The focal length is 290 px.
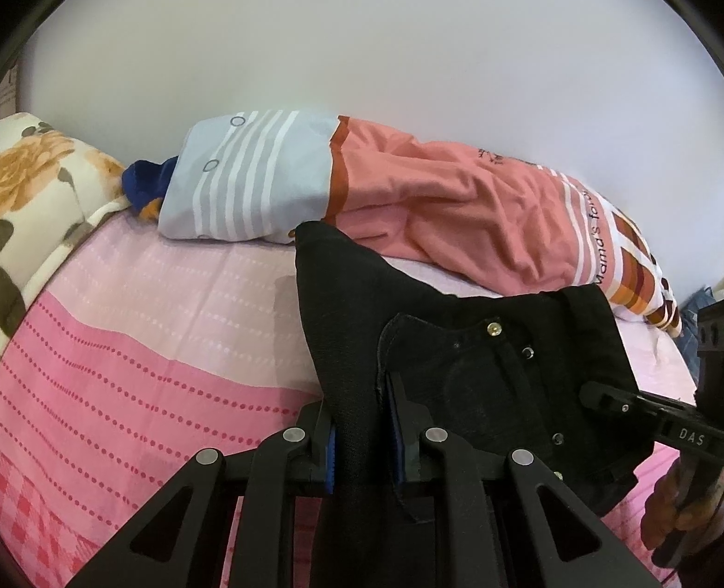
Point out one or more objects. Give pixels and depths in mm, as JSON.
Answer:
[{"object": "salmon quilt", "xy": [454, 210], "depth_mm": 247}, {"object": "black pants", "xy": [478, 344], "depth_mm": 181}, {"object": "striped pillow", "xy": [250, 178], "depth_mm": 203}, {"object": "bed", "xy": [144, 326], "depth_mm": 152}]

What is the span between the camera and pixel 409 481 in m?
0.063

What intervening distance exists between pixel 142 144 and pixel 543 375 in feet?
1.865

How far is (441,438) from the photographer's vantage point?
0.252 feet

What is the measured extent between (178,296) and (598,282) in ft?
1.417

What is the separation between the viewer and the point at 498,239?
0.251m

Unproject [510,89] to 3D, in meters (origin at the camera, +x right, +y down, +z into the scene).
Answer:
(0.192, -0.270, 0.265)

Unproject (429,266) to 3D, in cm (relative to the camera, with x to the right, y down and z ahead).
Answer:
(6.6, -2.7, 27.5)

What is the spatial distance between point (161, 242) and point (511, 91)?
435mm

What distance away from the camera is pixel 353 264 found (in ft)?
0.507

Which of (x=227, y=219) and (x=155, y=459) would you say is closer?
(x=155, y=459)

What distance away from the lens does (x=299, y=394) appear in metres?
0.156

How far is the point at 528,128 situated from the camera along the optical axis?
0.298m

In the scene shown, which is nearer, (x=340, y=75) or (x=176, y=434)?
(x=176, y=434)

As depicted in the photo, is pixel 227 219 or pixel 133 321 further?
pixel 227 219

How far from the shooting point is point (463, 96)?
0.282 metres

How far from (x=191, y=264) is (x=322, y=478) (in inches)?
7.95

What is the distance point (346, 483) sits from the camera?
0.086 meters
